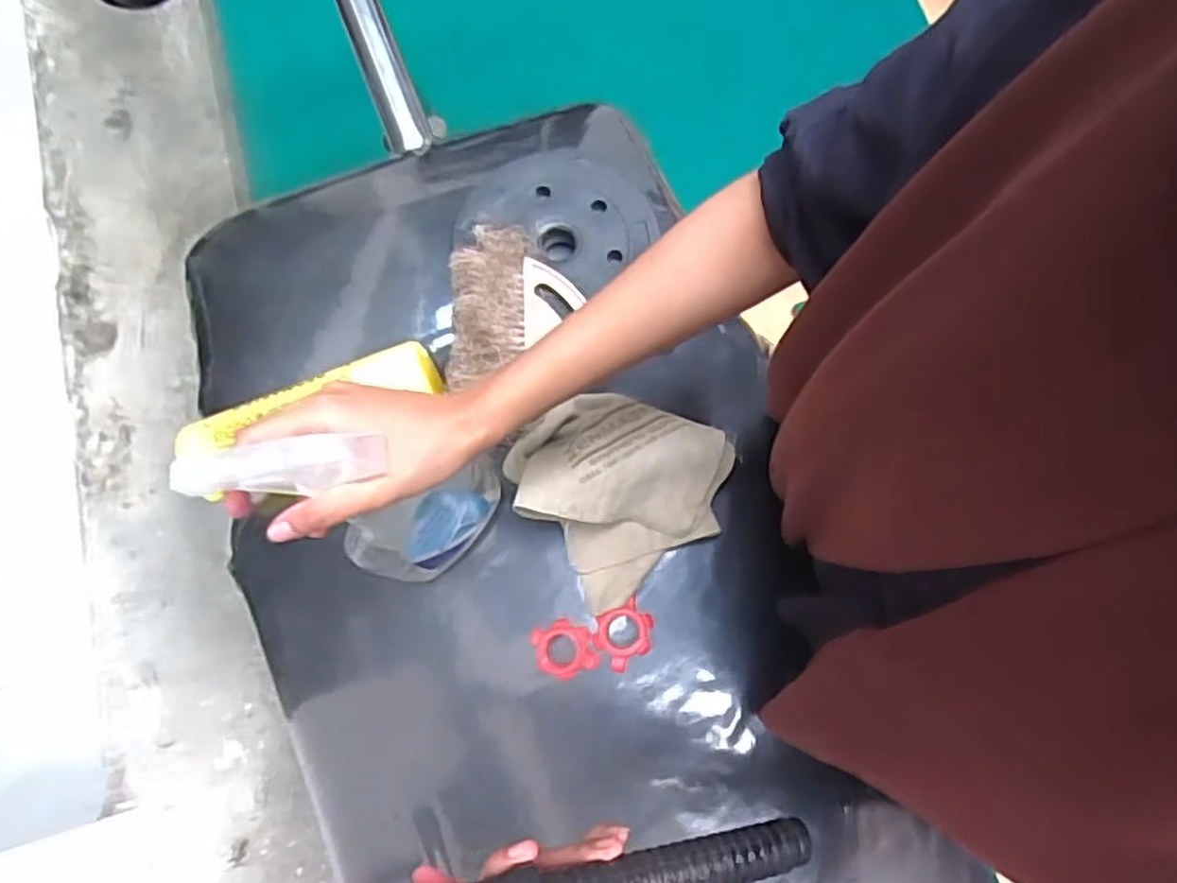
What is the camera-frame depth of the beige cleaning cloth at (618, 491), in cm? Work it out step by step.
Edge pixels: (569, 564), (732, 443)
Actual size across the line of sight ≈ 14.4 cm
Size in pixels = √((732 − 569)² + (564 − 443)²) = 203 px
Focal length ≈ 750 px
Distance from the camera = focal length × actual size / size in pixels = 750 × 14.4 / 203 = 53.2 cm
